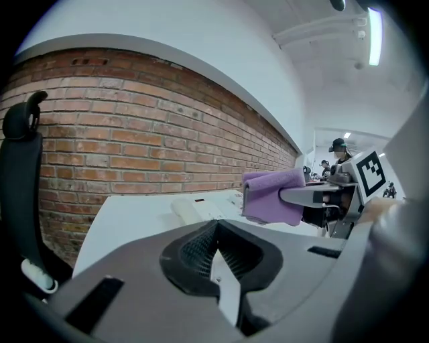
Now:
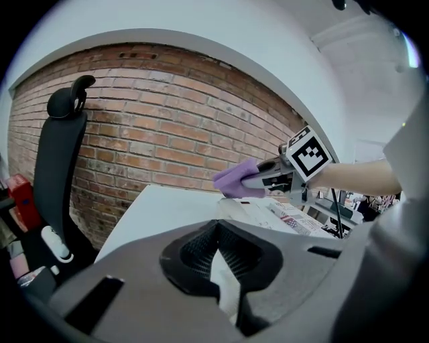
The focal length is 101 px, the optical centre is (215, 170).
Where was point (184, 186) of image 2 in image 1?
[143, 192]
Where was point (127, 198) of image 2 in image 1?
[91, 213]
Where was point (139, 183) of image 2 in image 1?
[100, 196]
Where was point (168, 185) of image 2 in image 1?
[128, 193]
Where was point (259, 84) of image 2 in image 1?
[211, 83]
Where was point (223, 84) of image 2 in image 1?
[174, 85]
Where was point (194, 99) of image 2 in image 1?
[144, 103]
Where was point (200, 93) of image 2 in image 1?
[150, 96]
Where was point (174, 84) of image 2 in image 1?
[124, 90]
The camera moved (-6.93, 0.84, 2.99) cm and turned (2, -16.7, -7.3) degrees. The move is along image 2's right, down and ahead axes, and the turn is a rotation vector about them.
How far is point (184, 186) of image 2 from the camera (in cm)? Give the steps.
In image 1: (143, 192)
Lens distortion: too large to triangulate
Depth by eye ≈ 48.9 cm
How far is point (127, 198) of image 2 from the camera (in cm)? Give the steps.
In image 1: (91, 213)
Lens distortion: too large to triangulate
Depth by eye ≈ 40.9 cm
